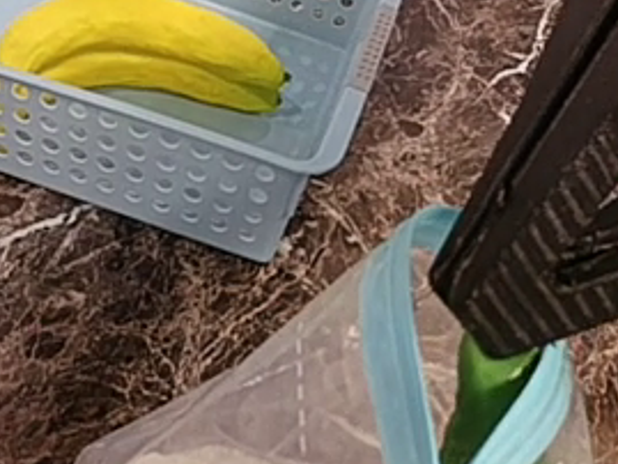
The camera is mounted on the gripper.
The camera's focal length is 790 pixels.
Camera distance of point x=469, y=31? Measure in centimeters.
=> Looking through the camera, point x=469, y=31 is about 57.9 centimeters away.
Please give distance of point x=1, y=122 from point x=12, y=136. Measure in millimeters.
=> Measured point to point, point x=1, y=122 and point x=12, y=136 are 9 millimeters apart.
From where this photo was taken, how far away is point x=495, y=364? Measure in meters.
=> The camera sees point x=495, y=364 at a depth of 0.127 meters.
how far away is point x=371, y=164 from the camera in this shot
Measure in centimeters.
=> Point x=371, y=164 sits 46.2 centimeters from the camera.
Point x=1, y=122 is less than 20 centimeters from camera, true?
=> nope
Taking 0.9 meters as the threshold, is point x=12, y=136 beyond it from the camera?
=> nope
